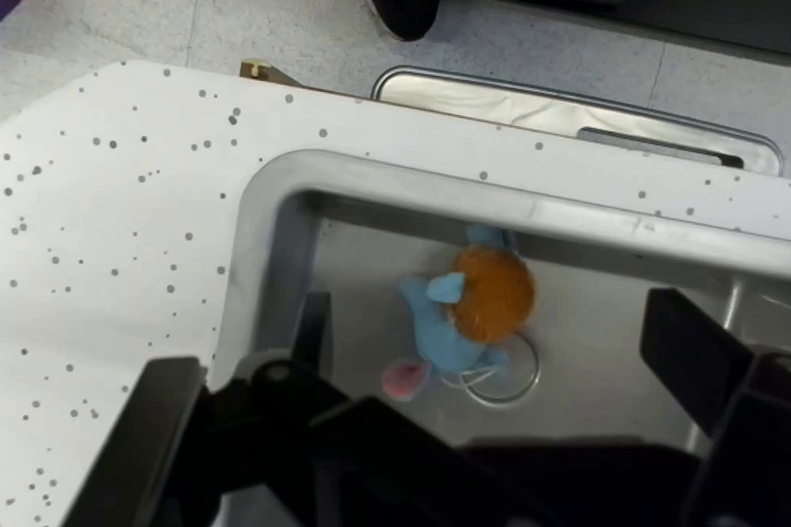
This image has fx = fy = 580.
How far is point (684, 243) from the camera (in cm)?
21.3
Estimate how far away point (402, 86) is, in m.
0.324
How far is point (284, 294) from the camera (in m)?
0.257
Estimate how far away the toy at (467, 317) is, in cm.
27.7
